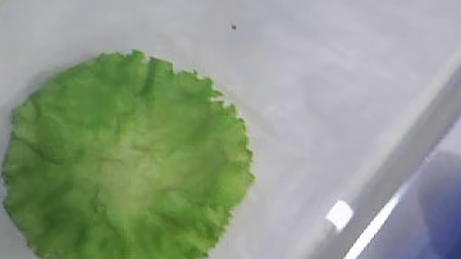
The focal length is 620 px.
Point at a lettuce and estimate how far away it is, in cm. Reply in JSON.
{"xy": [127, 163], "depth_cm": 30.5}
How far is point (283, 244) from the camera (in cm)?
33.0
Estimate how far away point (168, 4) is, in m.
0.33
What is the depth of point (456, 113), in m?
0.35
